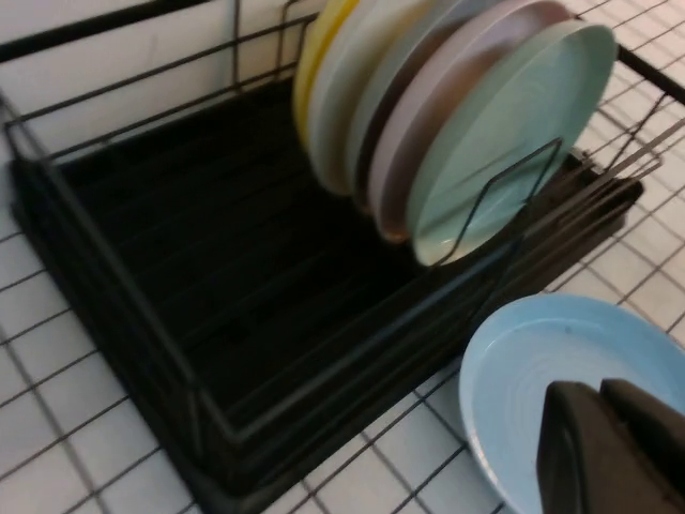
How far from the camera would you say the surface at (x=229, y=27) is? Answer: 505 mm
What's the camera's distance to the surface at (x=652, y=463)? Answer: 88 mm
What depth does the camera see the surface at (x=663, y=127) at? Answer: 682 mm
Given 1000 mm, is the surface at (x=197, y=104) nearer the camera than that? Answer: Yes
